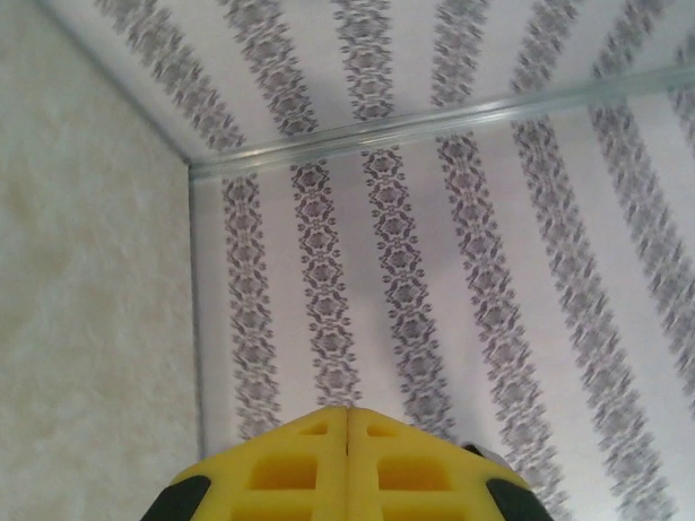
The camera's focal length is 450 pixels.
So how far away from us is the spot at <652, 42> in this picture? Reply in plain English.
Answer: About 712 mm.
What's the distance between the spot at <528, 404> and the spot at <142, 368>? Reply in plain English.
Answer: They're about 546 mm apart.
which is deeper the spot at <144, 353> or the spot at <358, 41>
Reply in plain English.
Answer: The spot at <358, 41> is further away.
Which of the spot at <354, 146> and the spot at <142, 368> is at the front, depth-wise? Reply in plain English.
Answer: Closer: the spot at <142, 368>
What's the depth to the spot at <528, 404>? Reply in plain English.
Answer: The spot at <528, 404> sits about 668 mm away.
